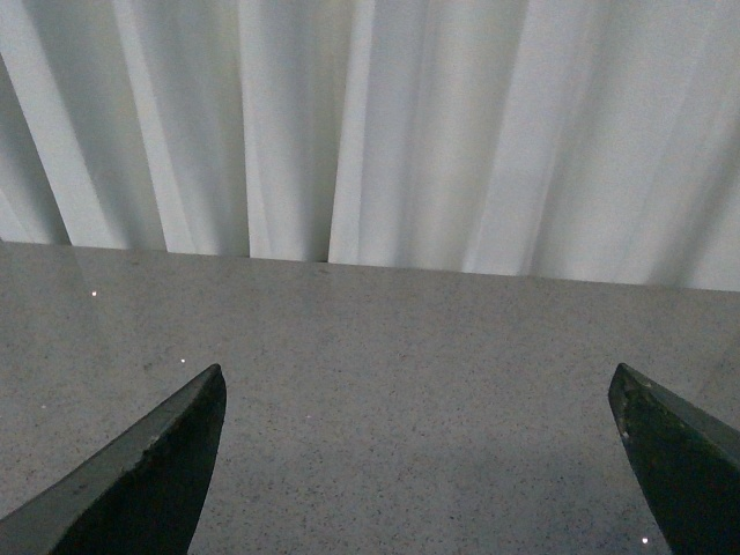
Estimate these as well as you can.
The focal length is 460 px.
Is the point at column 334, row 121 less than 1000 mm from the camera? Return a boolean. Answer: True
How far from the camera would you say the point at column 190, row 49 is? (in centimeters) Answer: 55.8 cm
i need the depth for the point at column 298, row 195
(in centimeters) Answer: 64.2 cm
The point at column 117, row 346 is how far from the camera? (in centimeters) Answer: 52.2 cm
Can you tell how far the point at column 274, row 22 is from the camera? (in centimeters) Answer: 51.3 cm
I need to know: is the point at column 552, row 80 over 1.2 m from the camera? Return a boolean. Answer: False
